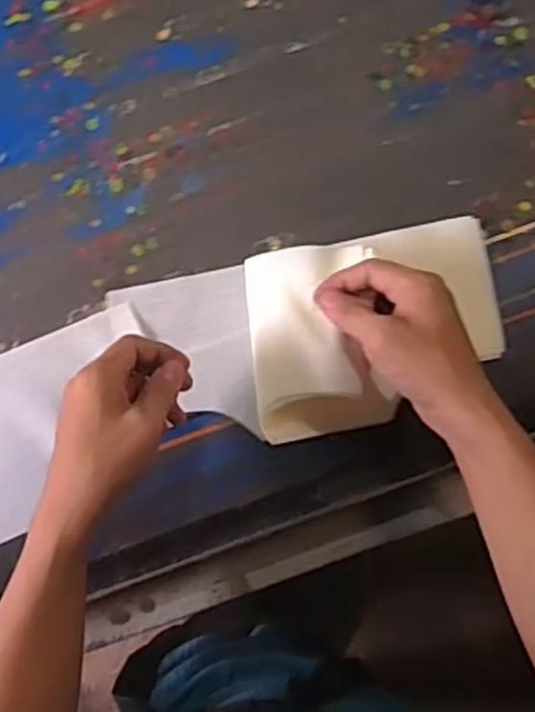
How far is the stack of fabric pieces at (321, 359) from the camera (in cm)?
54.0
